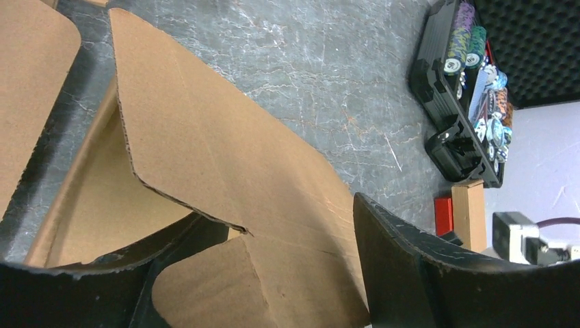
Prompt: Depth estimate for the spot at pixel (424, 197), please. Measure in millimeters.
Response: 494 millimeters

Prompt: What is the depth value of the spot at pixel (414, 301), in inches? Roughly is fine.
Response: 3 inches

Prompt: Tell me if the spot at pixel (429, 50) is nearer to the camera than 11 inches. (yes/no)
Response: no

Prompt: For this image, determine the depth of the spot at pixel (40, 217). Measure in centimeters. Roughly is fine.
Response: 18 centimeters

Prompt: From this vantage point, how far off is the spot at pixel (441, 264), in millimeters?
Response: 63 millimeters

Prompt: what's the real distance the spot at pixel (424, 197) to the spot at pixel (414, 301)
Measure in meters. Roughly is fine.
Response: 0.46 meters

